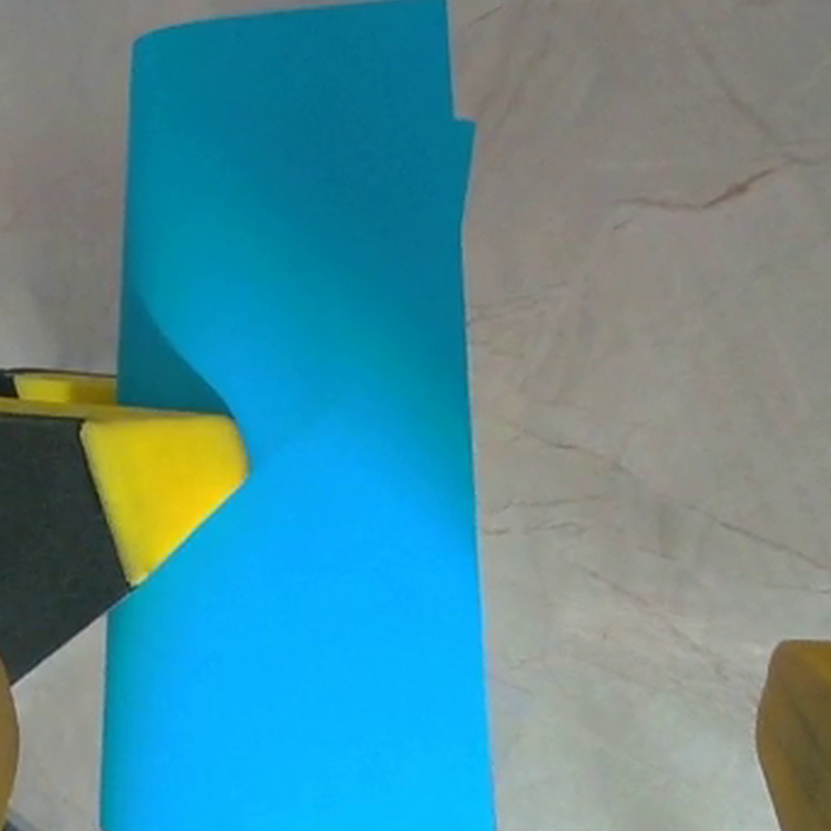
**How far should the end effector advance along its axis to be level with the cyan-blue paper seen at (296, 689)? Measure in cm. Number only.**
9.0

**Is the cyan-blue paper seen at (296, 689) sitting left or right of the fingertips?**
left

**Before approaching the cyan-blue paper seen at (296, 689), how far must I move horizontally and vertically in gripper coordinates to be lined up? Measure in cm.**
1.8 to the left, 9.3 down

